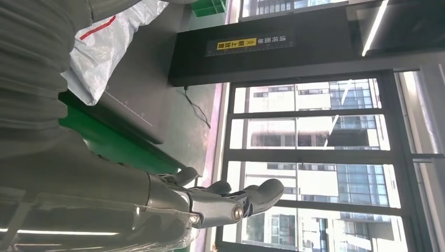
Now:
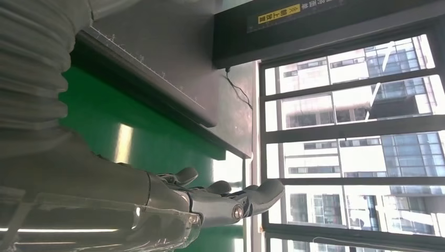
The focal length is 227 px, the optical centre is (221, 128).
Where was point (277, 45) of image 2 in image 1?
[231, 73]
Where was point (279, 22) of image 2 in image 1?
[236, 51]
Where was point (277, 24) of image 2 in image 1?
[234, 53]
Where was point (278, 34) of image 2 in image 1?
[233, 62]
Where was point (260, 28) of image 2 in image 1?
[217, 54]
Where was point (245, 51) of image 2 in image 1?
[201, 74]
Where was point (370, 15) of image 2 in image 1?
[314, 59]
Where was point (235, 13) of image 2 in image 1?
[197, 35]
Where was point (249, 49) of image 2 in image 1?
[205, 72]
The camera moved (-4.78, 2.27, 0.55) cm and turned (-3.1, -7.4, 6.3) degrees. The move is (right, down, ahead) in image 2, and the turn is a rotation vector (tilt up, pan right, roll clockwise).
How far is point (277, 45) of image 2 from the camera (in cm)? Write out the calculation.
Match in image 1: (231, 73)
Lens distortion: small
With the camera's turn undone = (231, 73) rotated by (3.1, 7.4, -6.3) degrees = (254, 57)
Parallax in x = 254 - 277 = -23 px
Pixels from centre = 254 - 221 = 33 px
Depth = (focal length * move right - pixels from centre * move ahead) / parallax = (227 * (-4.78) - 33 * 0.55) / (-23) = (-1085.06 - 18.15) / (-23) = -1103.21 / (-23) = 48.0 cm
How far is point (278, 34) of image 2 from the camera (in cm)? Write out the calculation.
Match in image 1: (233, 62)
Lens distortion: small
With the camera's turn undone = (233, 62) rotated by (3.1, 7.4, -6.3) degrees = (255, 45)
Parallax in x = 255 - 278 = -23 px
Pixels from centre = 255 - 221 = 34 px
Depth = (focal length * move right - pixels from centre * move ahead) / parallax = (227 * (-4.78) - 34 * 0.55) / (-23) = (-1085.06 - 18.7) / (-23) = -1103.76 / (-23) = 48.0 cm
